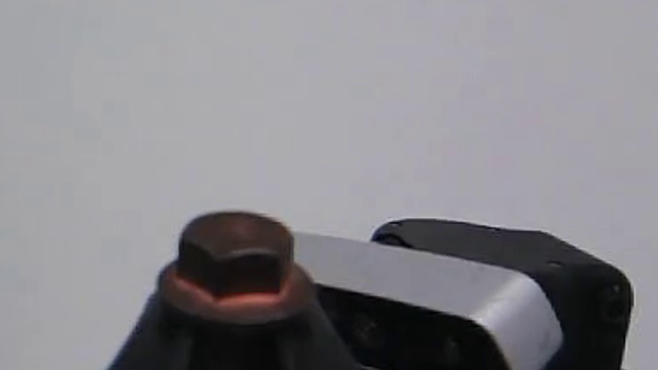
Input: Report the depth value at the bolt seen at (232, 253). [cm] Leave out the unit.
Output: 10.1
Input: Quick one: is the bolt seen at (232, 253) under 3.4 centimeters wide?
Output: yes
